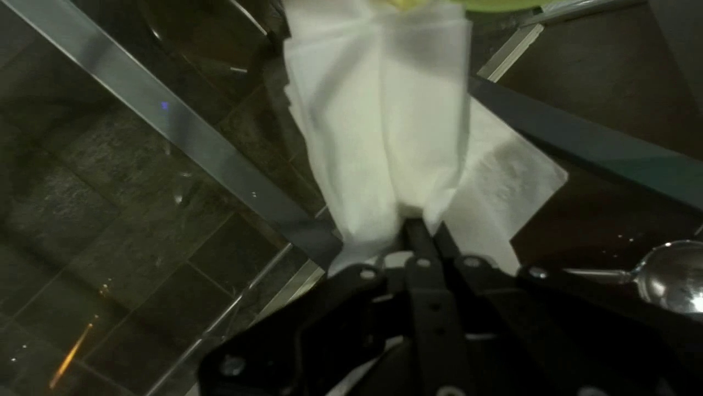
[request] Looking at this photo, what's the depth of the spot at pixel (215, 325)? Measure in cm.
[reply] 93.1
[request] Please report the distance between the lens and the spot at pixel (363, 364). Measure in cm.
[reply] 11.7
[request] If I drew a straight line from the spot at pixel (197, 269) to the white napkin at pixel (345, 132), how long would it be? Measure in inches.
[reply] 32.6
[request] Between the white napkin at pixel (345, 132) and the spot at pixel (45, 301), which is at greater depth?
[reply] spot at pixel (45, 301)
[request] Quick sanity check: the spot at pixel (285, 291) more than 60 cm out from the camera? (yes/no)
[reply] yes
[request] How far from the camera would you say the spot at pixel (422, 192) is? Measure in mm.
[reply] 161
